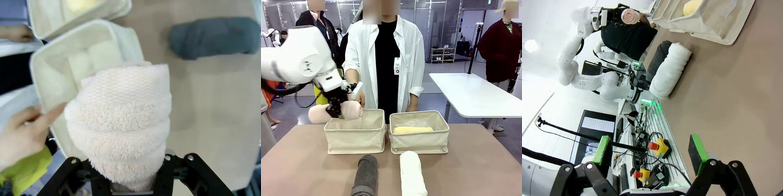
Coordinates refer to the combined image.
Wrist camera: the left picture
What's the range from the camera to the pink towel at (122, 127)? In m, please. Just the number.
0.077

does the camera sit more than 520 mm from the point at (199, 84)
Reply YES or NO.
NO

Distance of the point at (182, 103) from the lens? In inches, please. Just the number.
13.8

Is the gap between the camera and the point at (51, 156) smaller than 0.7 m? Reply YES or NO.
NO

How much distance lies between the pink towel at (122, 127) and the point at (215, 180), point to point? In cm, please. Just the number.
6.8

